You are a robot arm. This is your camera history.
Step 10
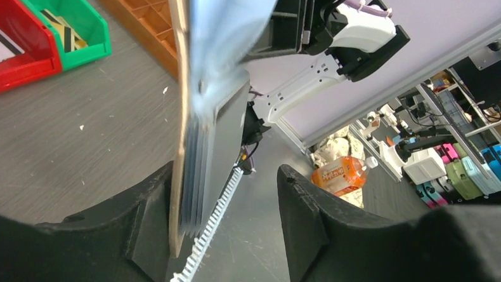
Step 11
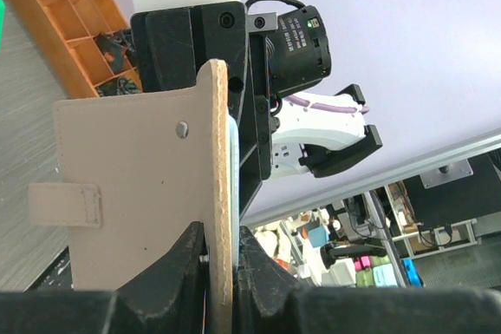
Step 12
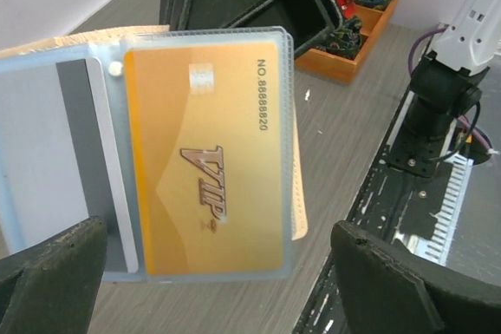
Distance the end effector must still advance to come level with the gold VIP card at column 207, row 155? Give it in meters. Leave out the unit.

0.012

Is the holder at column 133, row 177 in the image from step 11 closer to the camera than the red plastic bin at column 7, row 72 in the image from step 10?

Yep.

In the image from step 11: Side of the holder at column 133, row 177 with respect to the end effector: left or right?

left

